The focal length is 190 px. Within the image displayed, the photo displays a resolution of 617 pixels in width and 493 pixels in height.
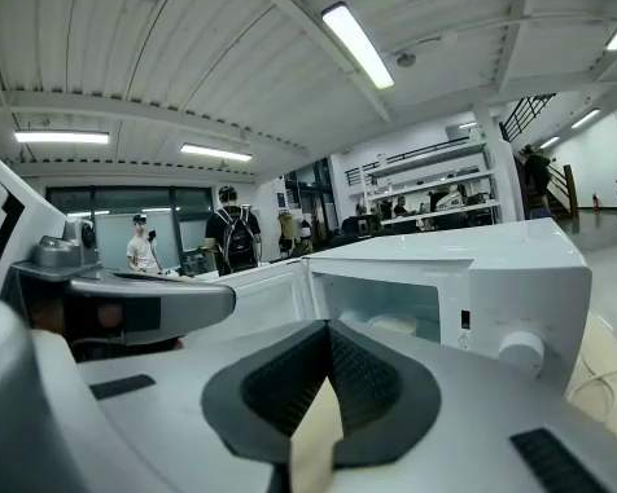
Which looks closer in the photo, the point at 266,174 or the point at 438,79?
the point at 438,79

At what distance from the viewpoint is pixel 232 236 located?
1858 millimetres

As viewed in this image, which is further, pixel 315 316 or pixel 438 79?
pixel 438 79

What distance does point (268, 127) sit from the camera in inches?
114.07

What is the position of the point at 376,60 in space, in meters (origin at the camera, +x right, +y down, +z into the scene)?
(0.597, -1.712, 1.268)

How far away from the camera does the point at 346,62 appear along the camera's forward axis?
144.5cm

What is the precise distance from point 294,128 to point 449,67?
2602mm

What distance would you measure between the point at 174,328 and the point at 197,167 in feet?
15.977

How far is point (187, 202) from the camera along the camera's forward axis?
4.187m

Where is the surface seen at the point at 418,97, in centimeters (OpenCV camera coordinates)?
(171.6, -234.9, 229.7)

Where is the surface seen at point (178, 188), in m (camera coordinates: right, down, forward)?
(-3.027, -1.262, 4.017)

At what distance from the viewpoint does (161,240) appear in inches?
149.37

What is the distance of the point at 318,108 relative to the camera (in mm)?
2529

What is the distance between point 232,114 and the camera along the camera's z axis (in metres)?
2.363

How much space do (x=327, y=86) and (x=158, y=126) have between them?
2.436 m

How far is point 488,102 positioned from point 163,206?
6.452 meters

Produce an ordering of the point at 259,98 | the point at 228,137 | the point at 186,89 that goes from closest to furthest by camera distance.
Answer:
the point at 186,89
the point at 259,98
the point at 228,137

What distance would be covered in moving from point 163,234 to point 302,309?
462.9 cm

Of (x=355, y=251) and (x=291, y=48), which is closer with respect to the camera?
(x=355, y=251)

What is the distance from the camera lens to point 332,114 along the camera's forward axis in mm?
2750

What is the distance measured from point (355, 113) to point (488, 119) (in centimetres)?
219.7

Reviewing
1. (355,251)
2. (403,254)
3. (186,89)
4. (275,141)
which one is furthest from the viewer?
(275,141)

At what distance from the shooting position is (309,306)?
452 millimetres
